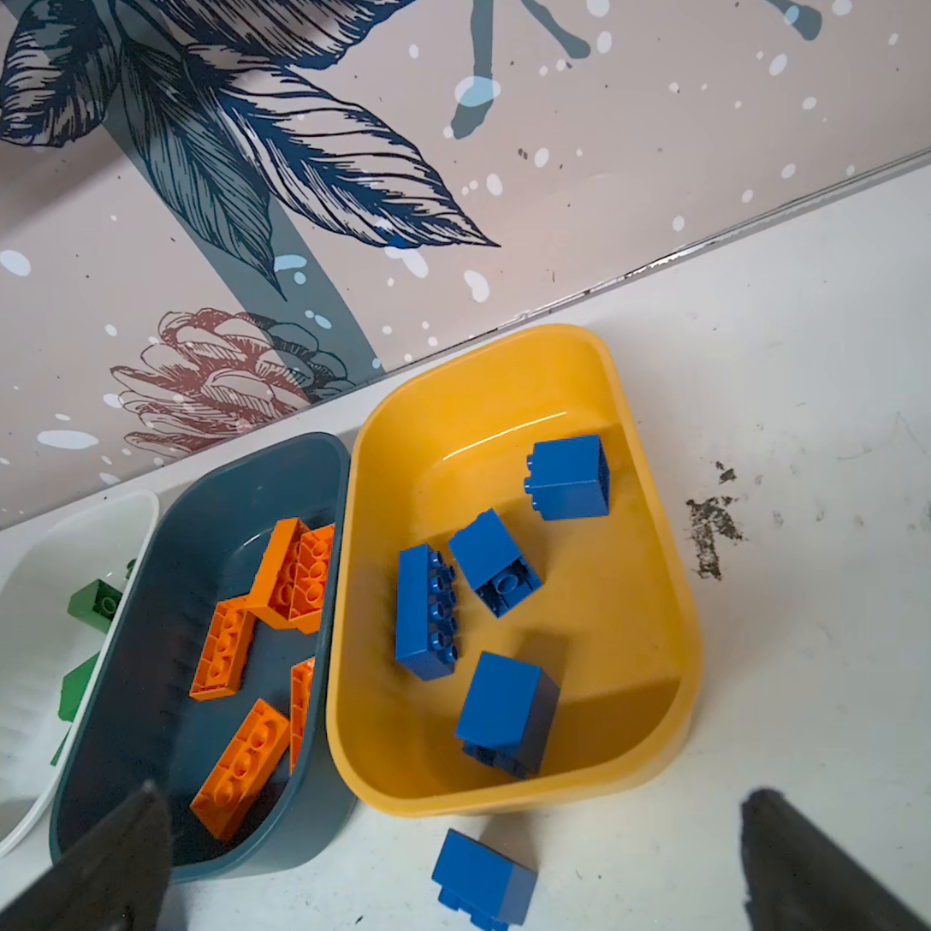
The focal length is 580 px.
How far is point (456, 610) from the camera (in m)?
0.337
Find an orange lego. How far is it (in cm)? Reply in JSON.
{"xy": [221, 805], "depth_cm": 31.7}
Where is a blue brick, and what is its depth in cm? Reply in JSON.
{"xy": [426, 623], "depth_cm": 30.3}
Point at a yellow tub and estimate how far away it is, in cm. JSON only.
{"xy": [608, 623], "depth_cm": 29.3}
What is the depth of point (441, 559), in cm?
33.6
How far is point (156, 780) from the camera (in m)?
0.348
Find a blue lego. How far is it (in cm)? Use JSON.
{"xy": [483, 884], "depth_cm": 22.6}
